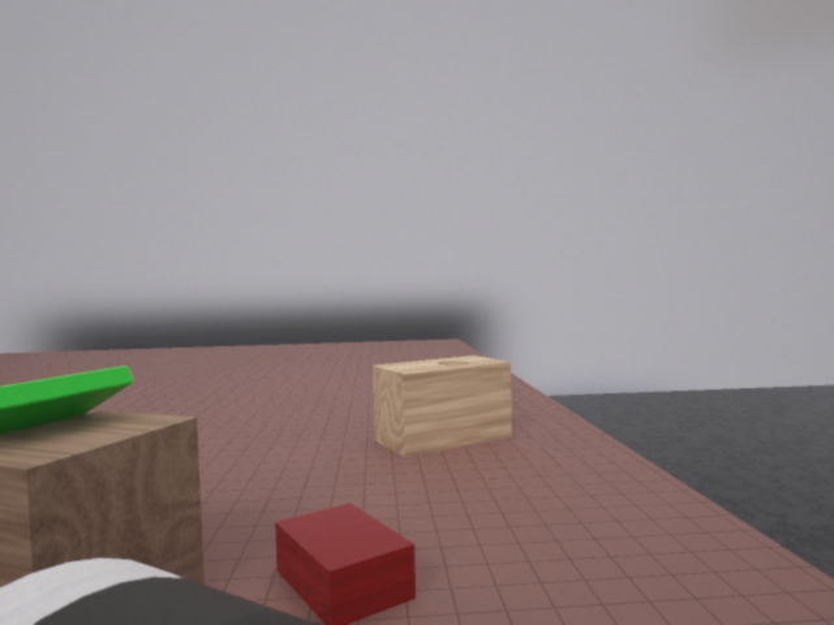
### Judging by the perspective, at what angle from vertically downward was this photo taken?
87°

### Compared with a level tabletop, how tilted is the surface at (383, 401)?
90°

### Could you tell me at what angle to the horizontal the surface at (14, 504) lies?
90°

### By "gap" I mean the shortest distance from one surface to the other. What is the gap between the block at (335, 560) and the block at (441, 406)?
11.9 centimetres

